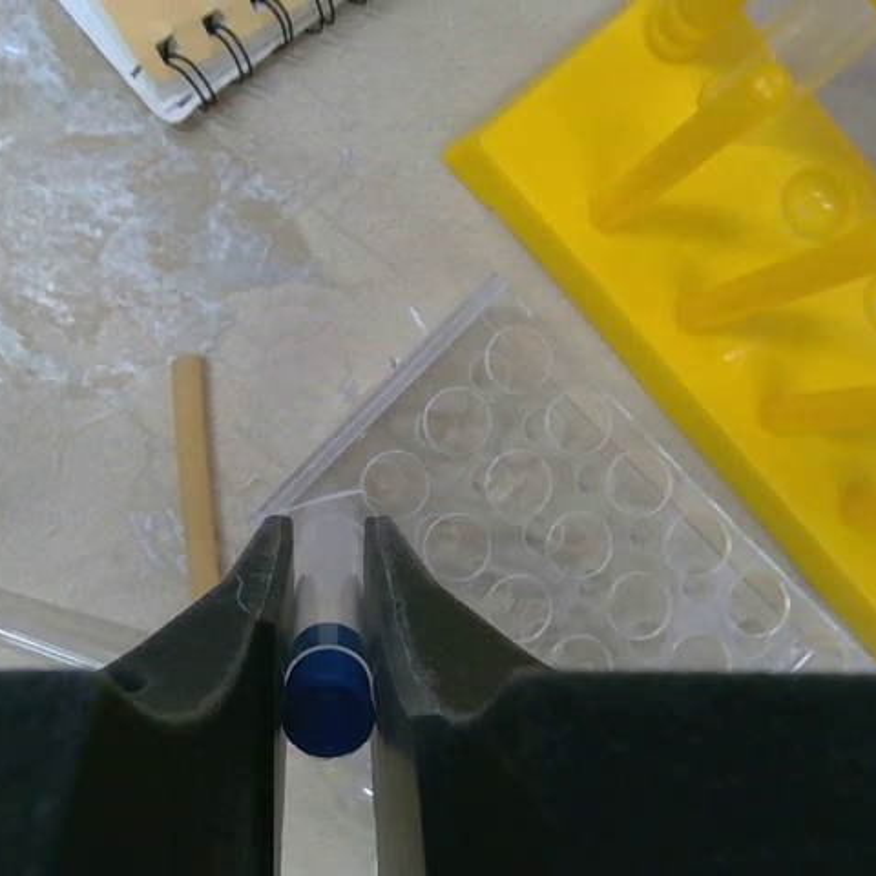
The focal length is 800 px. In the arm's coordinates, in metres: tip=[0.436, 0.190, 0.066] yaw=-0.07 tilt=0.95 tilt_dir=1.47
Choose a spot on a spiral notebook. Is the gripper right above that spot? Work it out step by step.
Spiral notebook: at (185, 46)
Going straight down, the gripper lands at: (322, 522)
Gap right in the picture ≈ -0.034 m
Gap up in the picture ≈ 0.113 m
Picture right, in the arm's axes = (cos(yaw), sin(yaw)) = (cos(-0.07), sin(-0.07)) = (0.998, -0.070)
Picture up, in the arm's axes = (-sin(yaw), cos(yaw)) = (0.070, 0.998)
Move = gap right × picture right + gap up × picture up = -0.034 × (0.998, -0.070) + 0.113 × (0.070, 0.998) = (-0.026, 0.115) m
New position = tip + move = (0.436, 0.190) + (-0.026, 0.115) = (0.410, 0.305) m
Length of the move = √((-0.026)² + 0.115²) = 0.118 m
Lined up (within 0.02 m)? 0.118 ≥ 0.02, so no
